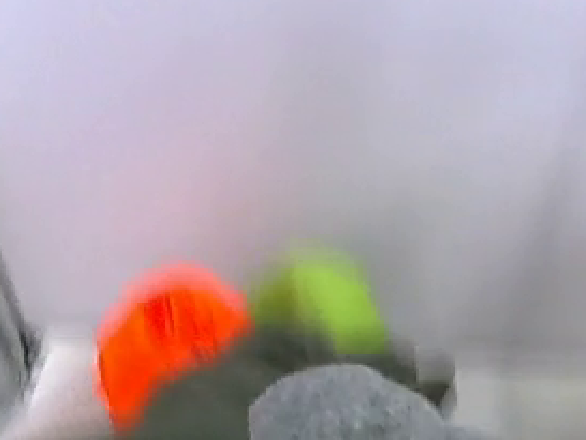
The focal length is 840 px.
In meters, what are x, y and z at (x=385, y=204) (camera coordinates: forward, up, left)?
(0.712, 0.013, -0.077)

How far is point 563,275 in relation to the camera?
74.5 cm

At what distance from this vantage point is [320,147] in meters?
0.677

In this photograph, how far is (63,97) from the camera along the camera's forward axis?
0.671 meters

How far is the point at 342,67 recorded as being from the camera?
2.045ft

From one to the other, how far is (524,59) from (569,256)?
0.207 m

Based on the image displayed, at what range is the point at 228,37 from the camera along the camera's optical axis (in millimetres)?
617

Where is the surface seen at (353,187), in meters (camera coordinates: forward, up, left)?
(0.702, 0.027, -0.050)

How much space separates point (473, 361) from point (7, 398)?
483mm

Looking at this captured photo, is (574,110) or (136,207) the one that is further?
(136,207)

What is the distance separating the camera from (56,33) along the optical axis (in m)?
0.632

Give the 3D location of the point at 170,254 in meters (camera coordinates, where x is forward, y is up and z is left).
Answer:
(0.785, -0.031, 0.113)

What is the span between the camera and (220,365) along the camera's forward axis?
55.1 cm

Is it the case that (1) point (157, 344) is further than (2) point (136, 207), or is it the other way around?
(2) point (136, 207)

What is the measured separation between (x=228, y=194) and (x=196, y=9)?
17.1 cm

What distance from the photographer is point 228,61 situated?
24.87 inches

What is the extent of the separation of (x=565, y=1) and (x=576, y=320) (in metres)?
0.333

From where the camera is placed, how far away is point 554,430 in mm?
769

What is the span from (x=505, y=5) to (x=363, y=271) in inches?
11.12

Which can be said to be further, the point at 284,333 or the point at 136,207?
the point at 136,207

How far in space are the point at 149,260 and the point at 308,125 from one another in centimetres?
22.4
